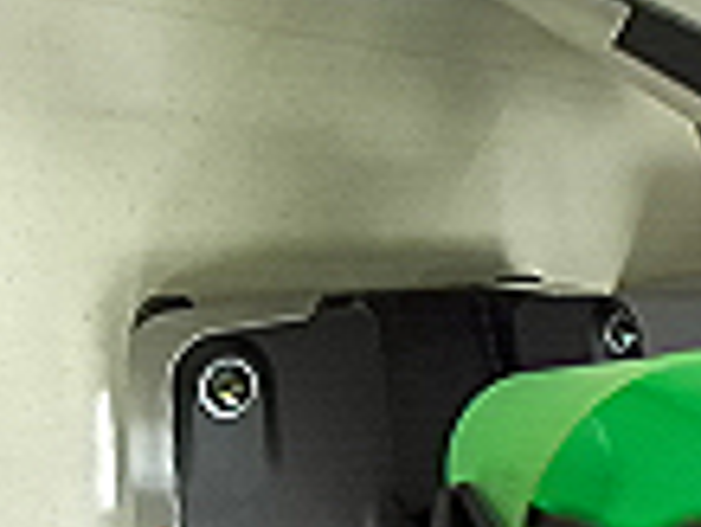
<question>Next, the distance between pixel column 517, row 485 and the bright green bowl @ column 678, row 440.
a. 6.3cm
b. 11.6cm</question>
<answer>a. 6.3cm</answer>
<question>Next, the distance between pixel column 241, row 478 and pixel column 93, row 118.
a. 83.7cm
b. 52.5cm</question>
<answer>b. 52.5cm</answer>
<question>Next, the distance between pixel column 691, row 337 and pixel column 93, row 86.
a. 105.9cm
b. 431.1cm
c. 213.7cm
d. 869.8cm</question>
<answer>a. 105.9cm</answer>
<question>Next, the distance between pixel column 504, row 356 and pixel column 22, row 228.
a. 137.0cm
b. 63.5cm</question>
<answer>b. 63.5cm</answer>
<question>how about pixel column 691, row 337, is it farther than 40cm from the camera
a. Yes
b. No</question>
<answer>a. Yes</answer>
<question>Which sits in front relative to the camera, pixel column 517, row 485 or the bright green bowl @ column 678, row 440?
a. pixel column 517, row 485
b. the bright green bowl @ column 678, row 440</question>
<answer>a. pixel column 517, row 485</answer>
